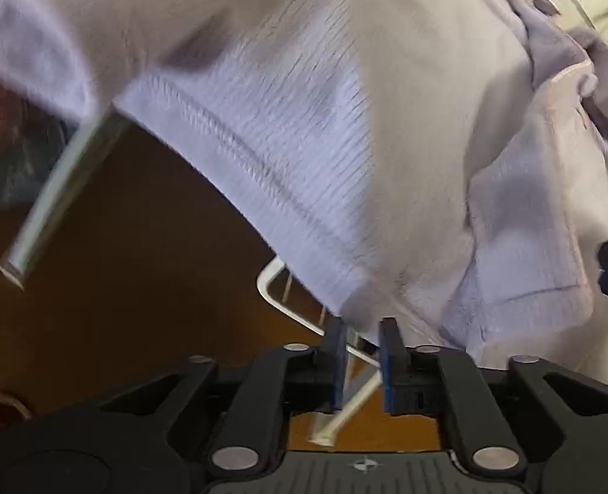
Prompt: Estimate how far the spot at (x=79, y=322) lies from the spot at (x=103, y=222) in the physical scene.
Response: My estimate is 0.198 m.

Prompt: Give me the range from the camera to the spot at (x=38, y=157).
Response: It's roughly 0.599 m from the lens.

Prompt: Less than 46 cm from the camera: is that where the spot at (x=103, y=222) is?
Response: No

